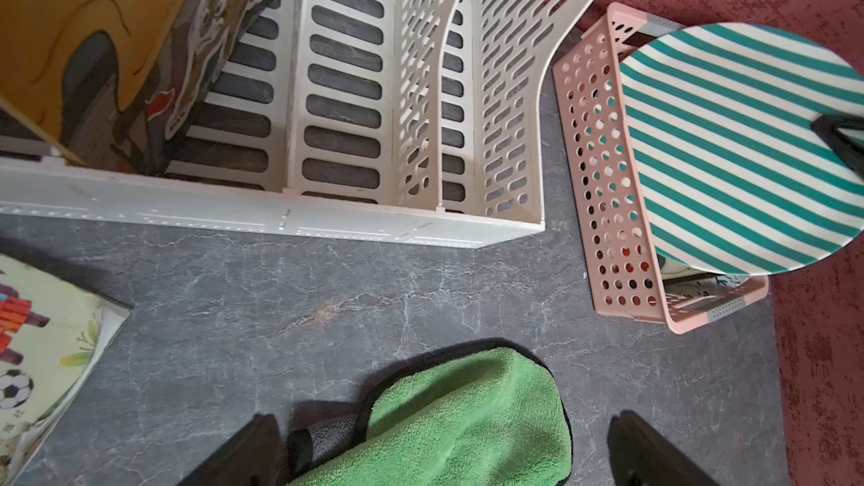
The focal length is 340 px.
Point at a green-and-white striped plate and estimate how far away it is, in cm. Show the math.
Position in the image: (755, 202)
Opposite edges: (743, 24), (776, 272)
Apparent size = √((776 − 743)² + (272 − 24)²) = 250 px
Real size ≈ 24.1 cm
Depth = focal length × real size ÷ apparent size = 340 × 24.1 ÷ 250 = 32.8 cm
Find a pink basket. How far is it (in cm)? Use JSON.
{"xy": [616, 232], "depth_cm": 34.4}
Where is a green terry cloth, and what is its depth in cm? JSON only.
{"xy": [460, 457], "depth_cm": 26.1}
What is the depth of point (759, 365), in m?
0.53
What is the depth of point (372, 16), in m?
0.29
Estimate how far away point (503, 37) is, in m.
0.29
